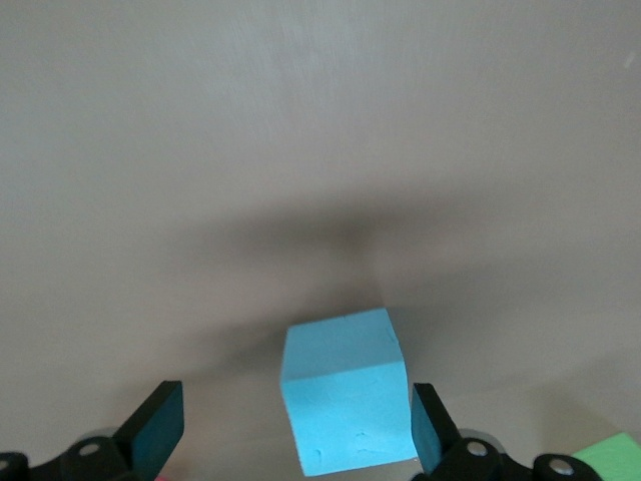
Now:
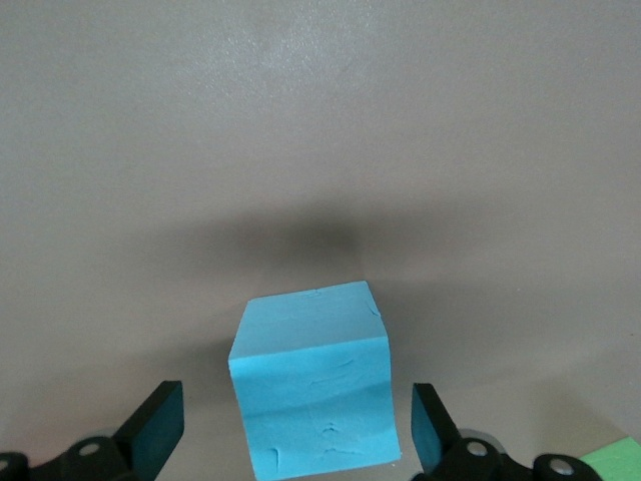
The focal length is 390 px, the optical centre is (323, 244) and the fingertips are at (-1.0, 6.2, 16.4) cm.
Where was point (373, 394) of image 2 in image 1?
[394, 406]
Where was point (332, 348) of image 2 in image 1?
[360, 371]
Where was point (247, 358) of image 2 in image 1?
[295, 381]
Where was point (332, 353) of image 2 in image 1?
[360, 375]
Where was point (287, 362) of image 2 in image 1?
[326, 383]
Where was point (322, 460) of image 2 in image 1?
[355, 458]
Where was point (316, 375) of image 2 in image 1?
[349, 392]
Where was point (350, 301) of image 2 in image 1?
[372, 328]
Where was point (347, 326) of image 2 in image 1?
[371, 352]
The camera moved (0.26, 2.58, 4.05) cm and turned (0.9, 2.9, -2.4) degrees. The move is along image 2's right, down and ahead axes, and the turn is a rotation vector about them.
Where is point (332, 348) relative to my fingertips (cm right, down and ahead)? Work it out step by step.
Match in image 1: (360, 371)
Lens distortion: small
Without the rotation = (360, 371) rotated by (-0.9, -2.9, 2.4) degrees = (335, 378)
Disparity in y = 378 - 348 = 30 px
Pixels from centre = 378 - 244 = 134 px
Depth = (focal length · move down - pixels from centre · move ahead) / disparity = (390 · 2.58 - 134 · 4.05) / 30 = (1006.2 - 542.7) / 30 = 463.5 / 30 = 15.4 cm
Right of the camera = (x - centre x) · depth / focal length = (332 - 323) · 15.4 / 390 = 0.4 cm
Down from the camera = (y - centre y) · depth / focal length = (348 - 244) · 15.4 / 390 = 4.1 cm
From the fingertips = (right, down, depth) - fingertips = (0.4, 4.1, 15.4) - (-1.0, 6.2, 16.4) = (1.4, -2.1, -1.0) cm
Between the fingers? no
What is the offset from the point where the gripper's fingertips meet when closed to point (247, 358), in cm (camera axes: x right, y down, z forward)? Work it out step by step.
Match in image 1: (295, 381)
Lens distortion: small
Without the rotation = (295, 381) rotated by (-0.9, -2.9, 2.4) degrees = (269, 387)
Disparity in y = 387 - 358 = 29 px
Pixels from centre = 387 - 244 = 143 px
Depth = (focal length · move down - pixels from centre · move ahead) / disparity = (390 · 2.58 - 143 · 4.05) / 29 = (1006.2 - 579.15) / 29 = 427.05 / 29 = 14.7 cm
Right of the camera = (x - centre x) · depth / focal length = (247 - 323) · 14.7 / 390 = -2.9 cm
Down from the camera = (y - centre y) · depth / focal length = (358 - 244) · 14.7 / 390 = 4.3 cm
From the fingertips = (right, down, depth) - fingertips = (-2.9, 4.3, 14.7) - (-1.0, 6.2, 16.4) = (-1.9, -1.9, -1.7) cm
Between the fingers? no
